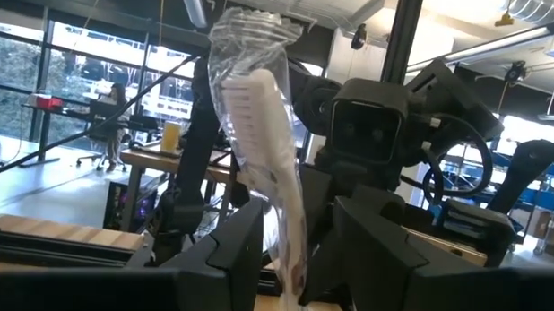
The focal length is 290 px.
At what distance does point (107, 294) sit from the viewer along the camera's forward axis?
0.035 m

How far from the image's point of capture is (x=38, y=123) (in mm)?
3852

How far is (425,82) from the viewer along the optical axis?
243 mm

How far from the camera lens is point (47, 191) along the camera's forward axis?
287.0 centimetres

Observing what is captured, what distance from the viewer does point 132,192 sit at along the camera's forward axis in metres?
1.693

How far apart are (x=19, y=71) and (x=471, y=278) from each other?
531.2 cm

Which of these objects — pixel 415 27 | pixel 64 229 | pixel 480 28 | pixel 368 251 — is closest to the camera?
pixel 368 251

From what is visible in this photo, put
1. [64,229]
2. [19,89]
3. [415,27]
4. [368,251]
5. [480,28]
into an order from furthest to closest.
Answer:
[19,89] → [480,28] → [64,229] → [415,27] → [368,251]

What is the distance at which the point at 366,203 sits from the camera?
0.567 feet

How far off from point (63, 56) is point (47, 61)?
0.688ft

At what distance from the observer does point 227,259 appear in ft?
0.199

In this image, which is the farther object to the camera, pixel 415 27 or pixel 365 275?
pixel 415 27

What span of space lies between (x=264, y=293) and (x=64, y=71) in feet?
15.262

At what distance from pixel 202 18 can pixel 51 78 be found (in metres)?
2.295

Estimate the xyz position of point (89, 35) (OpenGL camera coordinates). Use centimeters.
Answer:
(-254.5, 163.0, -388.9)

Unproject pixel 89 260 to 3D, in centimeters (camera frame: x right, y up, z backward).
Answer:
(-34.6, -19.3, -52.6)

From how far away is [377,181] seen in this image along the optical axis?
0.206 metres

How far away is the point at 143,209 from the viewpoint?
80.41 inches

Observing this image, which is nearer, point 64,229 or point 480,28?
point 64,229

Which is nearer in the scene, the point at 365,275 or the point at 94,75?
the point at 365,275

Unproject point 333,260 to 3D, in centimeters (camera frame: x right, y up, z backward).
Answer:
(3.1, -5.8, -16.0)

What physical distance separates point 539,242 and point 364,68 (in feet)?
11.972

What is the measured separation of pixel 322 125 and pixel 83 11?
15.776ft
